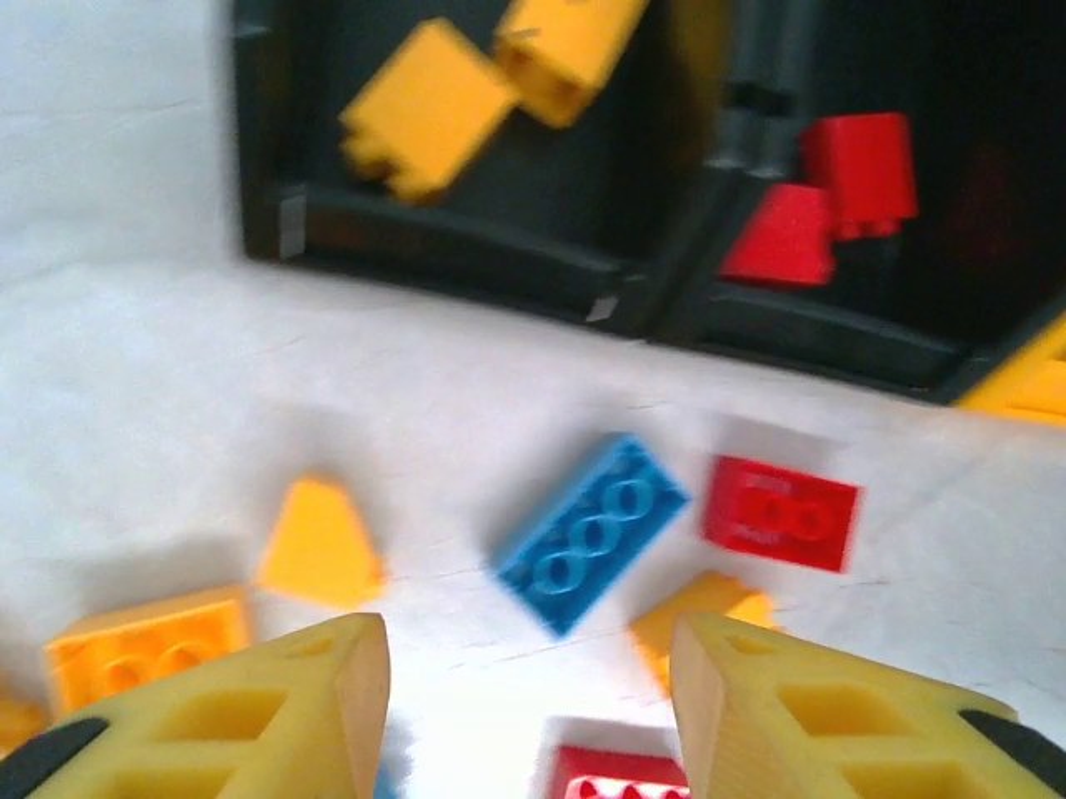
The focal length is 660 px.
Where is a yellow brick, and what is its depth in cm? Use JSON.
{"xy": [438, 99], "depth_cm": 18.5}
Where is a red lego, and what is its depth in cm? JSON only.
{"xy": [783, 515], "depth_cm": 22.7}
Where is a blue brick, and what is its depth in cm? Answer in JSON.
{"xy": [560, 561], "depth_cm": 21.1}
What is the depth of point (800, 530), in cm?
22.8
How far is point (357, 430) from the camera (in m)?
0.21
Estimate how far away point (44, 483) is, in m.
0.19
